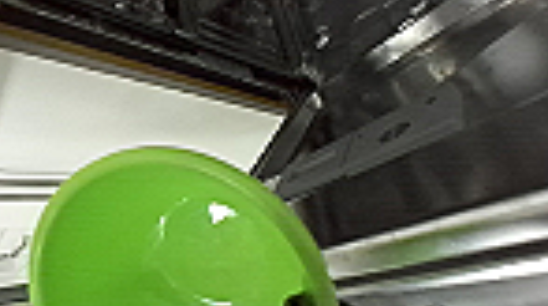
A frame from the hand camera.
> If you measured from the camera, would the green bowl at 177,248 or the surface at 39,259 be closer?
surface at 39,259
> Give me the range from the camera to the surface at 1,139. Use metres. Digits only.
0.546
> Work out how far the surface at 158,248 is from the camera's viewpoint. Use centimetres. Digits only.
17.4
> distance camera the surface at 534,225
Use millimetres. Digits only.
209
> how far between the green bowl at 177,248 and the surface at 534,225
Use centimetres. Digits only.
21.2
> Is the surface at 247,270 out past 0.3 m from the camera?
no
